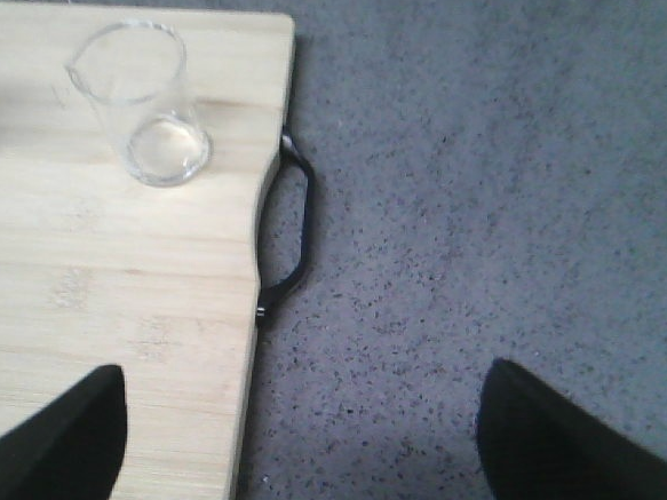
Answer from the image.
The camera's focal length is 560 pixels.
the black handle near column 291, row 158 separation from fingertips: 8 in
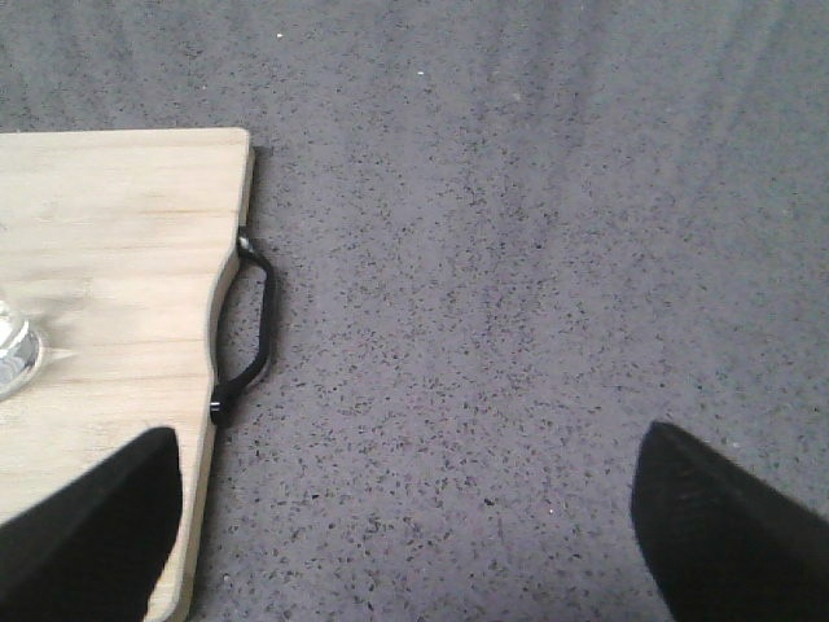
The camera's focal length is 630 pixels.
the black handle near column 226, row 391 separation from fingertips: 7 in
